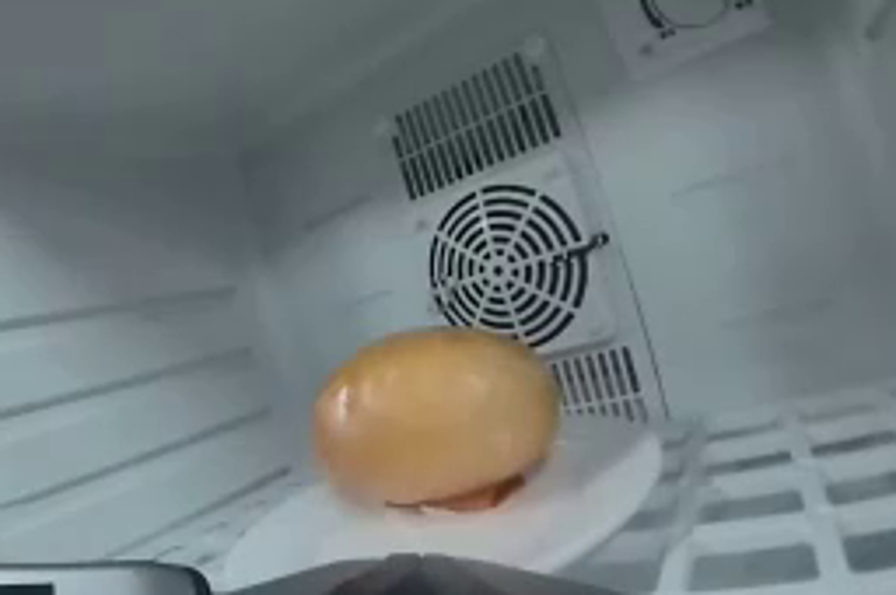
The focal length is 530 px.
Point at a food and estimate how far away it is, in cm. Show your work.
Location: (435, 418)
Edges: (316, 420), (558, 420)
Span in the image = 558 - 316 = 242 px
Physical span ≈ 8.2 cm
Depth = focal length * physical span / span in the image = 530 * 8.2 / 242 = 18.0 cm
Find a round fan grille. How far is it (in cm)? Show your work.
Location: (505, 264)
Edges: (432, 239), (587, 282)
Span in the image = sqrt((587 - 432)^2 + (282 - 239)^2) = 161 px
Physical span ≈ 8.2 cm
Depth = focal length * physical span / span in the image = 530 * 8.2 / 161 = 27.0 cm
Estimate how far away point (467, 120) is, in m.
0.261
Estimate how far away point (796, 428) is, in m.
0.170
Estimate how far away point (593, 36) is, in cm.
22.5
